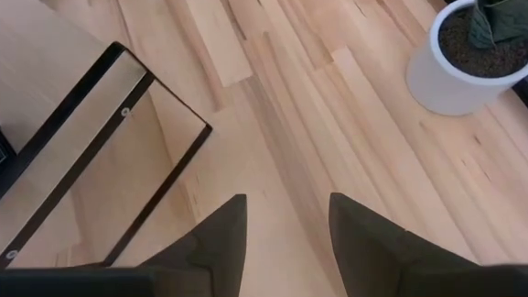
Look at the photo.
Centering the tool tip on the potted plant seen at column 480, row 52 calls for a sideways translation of 19.0cm to the right.
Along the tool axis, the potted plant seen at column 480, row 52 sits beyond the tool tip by 19.1cm.
